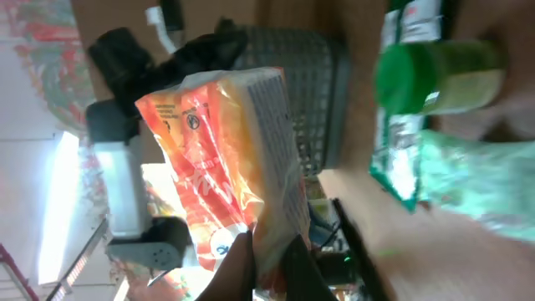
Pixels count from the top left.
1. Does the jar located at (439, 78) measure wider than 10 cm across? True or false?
False
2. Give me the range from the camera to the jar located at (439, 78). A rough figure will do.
23 cm
